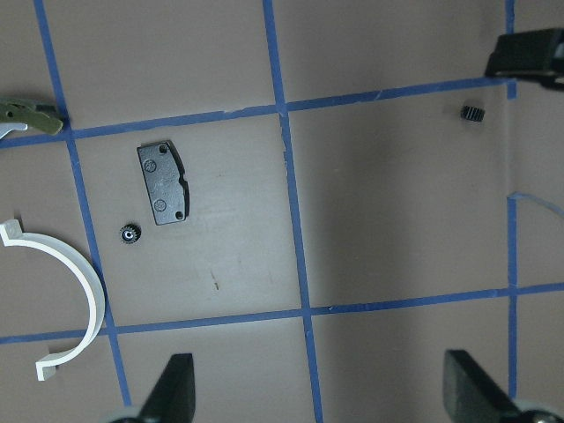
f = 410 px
[request] Where is the small black toothed bearing gear at (129,233) left-right relative to the gripper fingers, and how far? Use a full sentence.
[reply] The left-right offset of the small black toothed bearing gear at (129,233) with respect to the end effector is 19.2 cm to the left.
[request] Report the distance the small black toothed bearing gear at (129,233) lies ahead of the fingertips along the gripper's heading. Use a full sentence.
[reply] The forward offset of the small black toothed bearing gear at (129,233) from the gripper's fingertips along the gripper's pointing direction is 31.0 cm.
